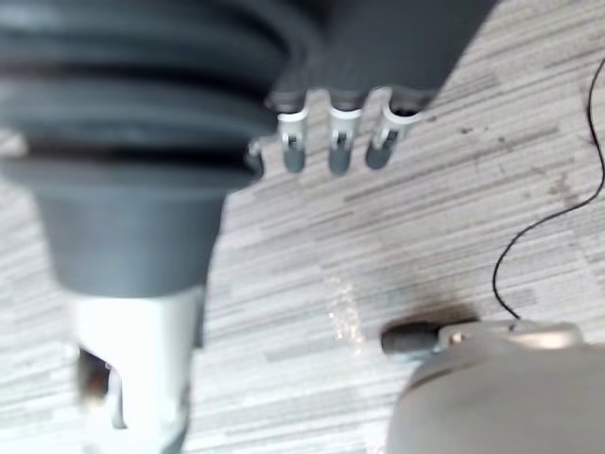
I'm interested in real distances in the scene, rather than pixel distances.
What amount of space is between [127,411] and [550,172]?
2.207ft

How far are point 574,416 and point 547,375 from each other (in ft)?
0.112

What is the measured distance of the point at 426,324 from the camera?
20.25 inches

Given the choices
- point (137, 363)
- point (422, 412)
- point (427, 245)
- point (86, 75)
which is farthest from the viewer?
point (427, 245)

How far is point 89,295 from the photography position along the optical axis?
0.344 ft

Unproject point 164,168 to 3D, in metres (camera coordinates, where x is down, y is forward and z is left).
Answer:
(-0.014, 0.057, 0.026)

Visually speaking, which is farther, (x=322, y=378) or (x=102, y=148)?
(x=322, y=378)

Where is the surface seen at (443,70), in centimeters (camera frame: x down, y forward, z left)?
(-3.9, 6.7, -3.5)

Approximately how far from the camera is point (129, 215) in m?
0.084

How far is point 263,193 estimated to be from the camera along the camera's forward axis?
2.170ft

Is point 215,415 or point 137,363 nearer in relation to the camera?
point 137,363

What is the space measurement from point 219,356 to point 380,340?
346 mm

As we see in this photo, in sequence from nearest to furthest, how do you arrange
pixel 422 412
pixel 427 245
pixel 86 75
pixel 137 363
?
pixel 86 75 < pixel 137 363 < pixel 422 412 < pixel 427 245

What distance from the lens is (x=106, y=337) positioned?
0.115 metres

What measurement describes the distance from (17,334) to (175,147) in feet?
3.848

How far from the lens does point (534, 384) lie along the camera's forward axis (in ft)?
0.529

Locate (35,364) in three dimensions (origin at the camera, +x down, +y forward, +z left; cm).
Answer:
(35.9, 79.4, 73.4)

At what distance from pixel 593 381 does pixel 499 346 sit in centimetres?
5.7

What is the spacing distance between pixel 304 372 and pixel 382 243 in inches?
11.78

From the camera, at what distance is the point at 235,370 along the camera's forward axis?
24.12 inches

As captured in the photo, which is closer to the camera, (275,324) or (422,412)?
(422,412)

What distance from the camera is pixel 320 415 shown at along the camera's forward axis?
55.1cm

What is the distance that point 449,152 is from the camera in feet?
1.790
